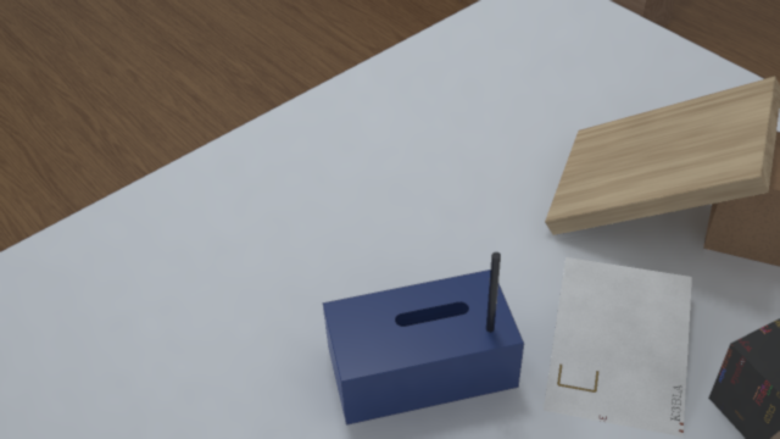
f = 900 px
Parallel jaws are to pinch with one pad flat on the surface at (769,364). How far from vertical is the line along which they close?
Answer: About 0 degrees.
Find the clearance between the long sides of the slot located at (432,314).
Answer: About 0.01 m.
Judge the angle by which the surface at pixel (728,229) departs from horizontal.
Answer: About 90 degrees.
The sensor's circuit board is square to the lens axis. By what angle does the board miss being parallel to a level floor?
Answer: About 44 degrees.
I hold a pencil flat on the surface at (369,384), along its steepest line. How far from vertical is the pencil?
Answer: About 0 degrees.
